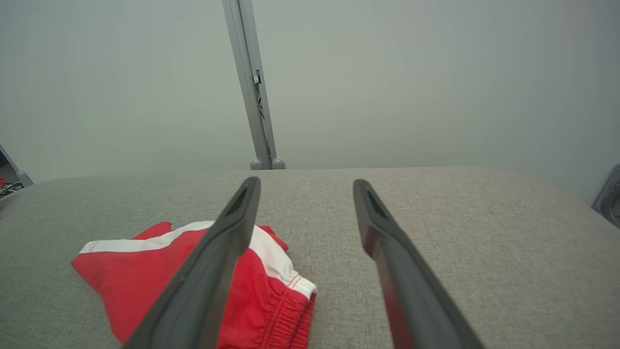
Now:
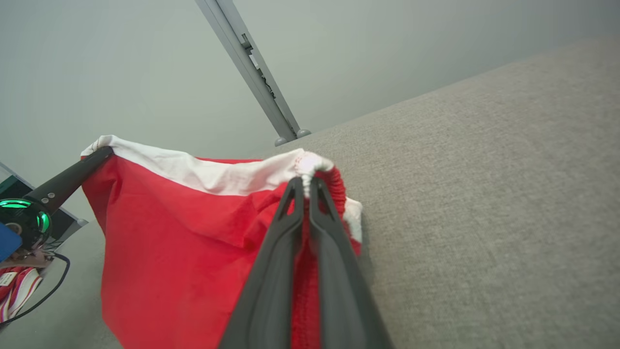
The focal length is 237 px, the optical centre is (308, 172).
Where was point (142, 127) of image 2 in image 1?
[131, 107]
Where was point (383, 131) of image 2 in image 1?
[342, 187]
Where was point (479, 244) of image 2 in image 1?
[375, 274]
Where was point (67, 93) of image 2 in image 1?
[70, 52]
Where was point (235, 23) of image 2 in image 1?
[253, 58]
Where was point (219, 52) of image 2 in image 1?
[231, 74]
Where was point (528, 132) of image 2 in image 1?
[425, 217]
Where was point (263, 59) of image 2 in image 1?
[266, 93]
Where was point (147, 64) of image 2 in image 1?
[163, 58]
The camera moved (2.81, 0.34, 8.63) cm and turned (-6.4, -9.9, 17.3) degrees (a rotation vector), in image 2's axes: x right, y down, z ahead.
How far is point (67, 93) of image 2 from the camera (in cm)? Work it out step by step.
In image 1: (70, 52)
Lens distortion: too large to triangulate
Depth ≈ 60.6 cm
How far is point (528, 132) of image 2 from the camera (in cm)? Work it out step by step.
In image 1: (425, 217)
Lens distortion: too large to triangulate
Depth ≈ 17.1 cm
